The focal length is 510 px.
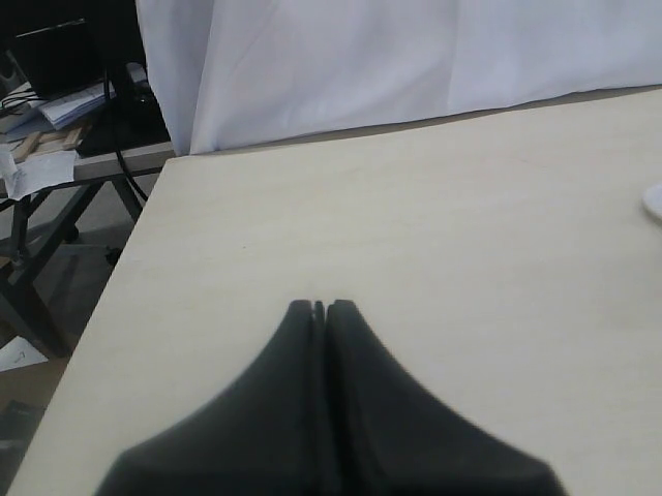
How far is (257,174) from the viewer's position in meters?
0.618

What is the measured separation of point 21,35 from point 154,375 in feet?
2.316

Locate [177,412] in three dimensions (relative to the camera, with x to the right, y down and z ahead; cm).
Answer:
(-10.0, 12.4, 33.9)

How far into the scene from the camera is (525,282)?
0.381m

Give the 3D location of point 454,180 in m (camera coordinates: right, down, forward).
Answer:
(0.129, -0.046, 0.525)

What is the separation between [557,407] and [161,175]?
535 mm

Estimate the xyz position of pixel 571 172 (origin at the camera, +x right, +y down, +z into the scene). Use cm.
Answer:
(23.4, -5.1, 49.5)

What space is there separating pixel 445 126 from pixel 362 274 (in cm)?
28.8

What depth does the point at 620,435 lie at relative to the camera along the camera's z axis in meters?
0.268

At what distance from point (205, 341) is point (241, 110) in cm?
34.7

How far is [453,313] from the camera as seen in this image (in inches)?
14.45

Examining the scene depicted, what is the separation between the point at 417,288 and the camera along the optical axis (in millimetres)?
397

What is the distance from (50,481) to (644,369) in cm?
36.2

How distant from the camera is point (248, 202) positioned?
56.5 centimetres

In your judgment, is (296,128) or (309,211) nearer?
(309,211)

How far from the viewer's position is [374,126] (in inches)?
26.07

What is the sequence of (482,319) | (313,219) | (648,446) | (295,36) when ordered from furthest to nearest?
(295,36)
(313,219)
(482,319)
(648,446)

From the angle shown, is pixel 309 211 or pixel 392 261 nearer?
pixel 392 261

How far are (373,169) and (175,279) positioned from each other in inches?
9.75

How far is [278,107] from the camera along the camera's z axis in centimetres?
64.7

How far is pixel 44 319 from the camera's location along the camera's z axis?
93.9 centimetres

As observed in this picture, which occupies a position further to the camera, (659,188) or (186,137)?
(186,137)

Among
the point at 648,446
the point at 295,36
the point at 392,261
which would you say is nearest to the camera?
the point at 648,446
